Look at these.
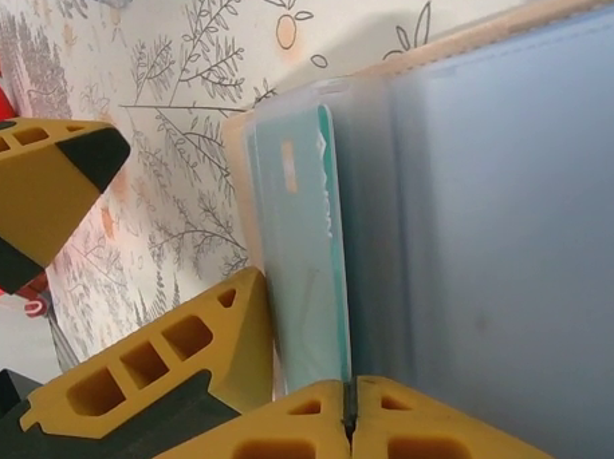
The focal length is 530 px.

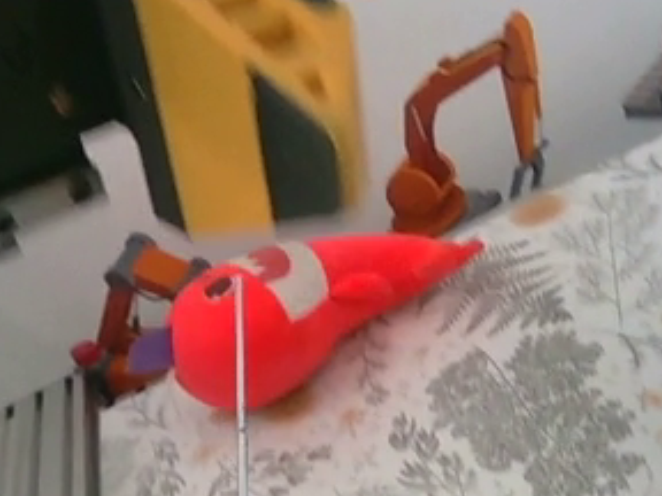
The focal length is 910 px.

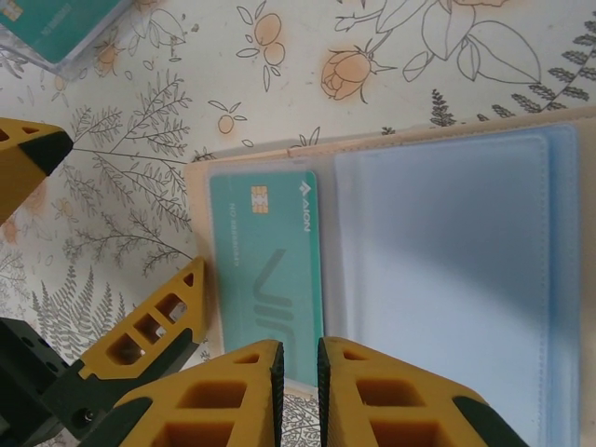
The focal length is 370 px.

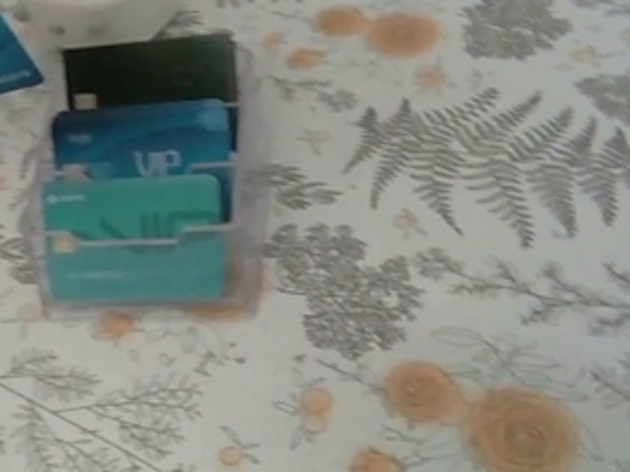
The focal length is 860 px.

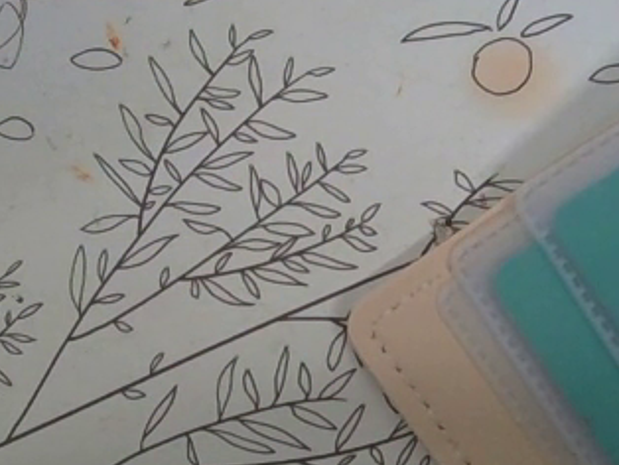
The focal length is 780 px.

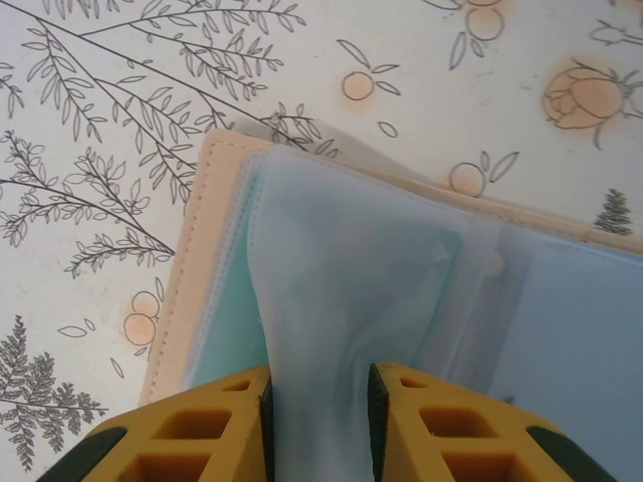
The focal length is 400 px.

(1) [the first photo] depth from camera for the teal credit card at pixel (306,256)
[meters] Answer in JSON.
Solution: {"value_m": 0.110}
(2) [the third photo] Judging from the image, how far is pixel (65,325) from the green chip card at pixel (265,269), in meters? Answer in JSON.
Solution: {"value_m": 0.193}
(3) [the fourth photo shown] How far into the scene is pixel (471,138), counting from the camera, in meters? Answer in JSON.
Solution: {"value_m": 0.453}
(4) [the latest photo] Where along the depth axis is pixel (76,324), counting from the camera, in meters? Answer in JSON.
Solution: {"value_m": 0.120}
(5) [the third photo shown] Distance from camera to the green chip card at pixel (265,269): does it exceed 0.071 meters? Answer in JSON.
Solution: {"value": true}
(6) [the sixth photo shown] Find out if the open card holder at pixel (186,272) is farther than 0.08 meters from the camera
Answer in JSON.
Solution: {"value": true}
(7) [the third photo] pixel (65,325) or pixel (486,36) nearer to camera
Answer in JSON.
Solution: {"value": "pixel (486,36)"}
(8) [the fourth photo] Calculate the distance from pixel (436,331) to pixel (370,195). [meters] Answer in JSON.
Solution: {"value_m": 0.083}
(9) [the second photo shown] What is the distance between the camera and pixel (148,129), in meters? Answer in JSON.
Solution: {"value_m": 0.190}
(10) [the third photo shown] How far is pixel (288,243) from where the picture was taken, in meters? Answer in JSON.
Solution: {"value_m": 0.148}
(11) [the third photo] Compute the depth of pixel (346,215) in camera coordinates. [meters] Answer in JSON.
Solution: {"value_m": 0.135}
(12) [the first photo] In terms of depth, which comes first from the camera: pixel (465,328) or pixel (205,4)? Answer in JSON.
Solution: {"value": "pixel (465,328)"}
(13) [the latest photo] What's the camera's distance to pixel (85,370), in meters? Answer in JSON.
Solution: {"value_m": 0.120}
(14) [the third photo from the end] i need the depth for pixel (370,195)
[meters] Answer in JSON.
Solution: {"value_m": 0.437}
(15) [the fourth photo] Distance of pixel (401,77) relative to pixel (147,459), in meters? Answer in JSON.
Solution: {"value_m": 0.251}
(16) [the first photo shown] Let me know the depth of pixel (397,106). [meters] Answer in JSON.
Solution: {"value_m": 0.100}
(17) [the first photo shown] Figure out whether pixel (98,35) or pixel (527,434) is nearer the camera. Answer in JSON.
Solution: {"value": "pixel (527,434)"}
